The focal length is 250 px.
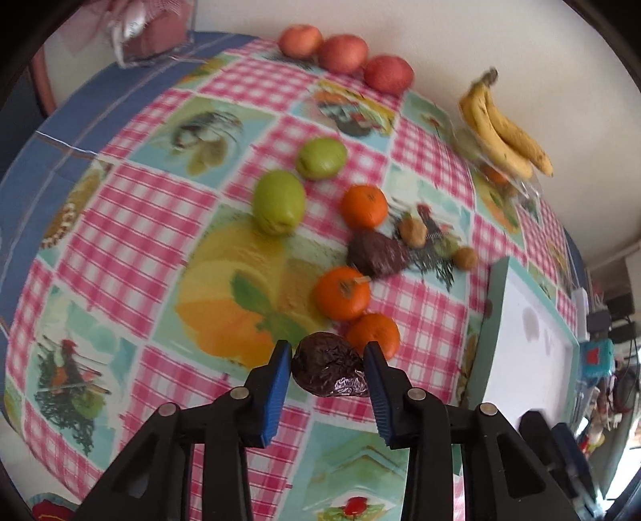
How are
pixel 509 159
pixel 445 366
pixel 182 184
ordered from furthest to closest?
pixel 509 159 > pixel 445 366 > pixel 182 184

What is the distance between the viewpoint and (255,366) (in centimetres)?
14.8

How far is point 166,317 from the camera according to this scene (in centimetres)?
13.9

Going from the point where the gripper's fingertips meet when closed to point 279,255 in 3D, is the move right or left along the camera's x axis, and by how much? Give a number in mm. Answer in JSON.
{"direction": "left", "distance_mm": 32}

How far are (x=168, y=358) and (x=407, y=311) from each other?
0.593ft

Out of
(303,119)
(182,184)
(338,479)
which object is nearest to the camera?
(338,479)

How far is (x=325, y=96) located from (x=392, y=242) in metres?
0.21

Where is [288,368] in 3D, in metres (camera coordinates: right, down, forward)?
(-0.017, 0.039, 0.106)

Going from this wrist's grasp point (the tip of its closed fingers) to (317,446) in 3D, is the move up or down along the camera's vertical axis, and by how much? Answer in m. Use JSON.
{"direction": "down", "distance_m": 0.078}

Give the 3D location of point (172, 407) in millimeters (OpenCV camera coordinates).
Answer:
(-50, 41, 62)

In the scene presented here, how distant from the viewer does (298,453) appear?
0.14 meters

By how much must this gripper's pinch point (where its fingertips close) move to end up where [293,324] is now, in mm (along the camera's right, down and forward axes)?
(-20, -6, 32)

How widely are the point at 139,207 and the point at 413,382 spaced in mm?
262

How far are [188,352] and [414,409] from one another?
13.6 cm

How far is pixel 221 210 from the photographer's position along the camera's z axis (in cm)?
17.0

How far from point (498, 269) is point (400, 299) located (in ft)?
0.43

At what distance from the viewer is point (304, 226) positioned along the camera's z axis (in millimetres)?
185

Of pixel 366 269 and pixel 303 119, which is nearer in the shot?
pixel 366 269

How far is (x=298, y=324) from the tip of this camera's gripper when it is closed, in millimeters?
38

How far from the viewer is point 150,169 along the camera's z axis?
16.0 centimetres

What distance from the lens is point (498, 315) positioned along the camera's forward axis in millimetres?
188

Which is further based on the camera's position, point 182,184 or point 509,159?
point 509,159

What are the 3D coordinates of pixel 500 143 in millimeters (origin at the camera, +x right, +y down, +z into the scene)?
(237, -188, 229)

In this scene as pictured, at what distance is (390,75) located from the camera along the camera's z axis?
0.25 m

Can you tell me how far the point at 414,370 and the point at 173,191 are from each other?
0.791ft

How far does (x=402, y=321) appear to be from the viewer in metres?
0.19

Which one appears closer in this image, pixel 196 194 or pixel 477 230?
pixel 196 194
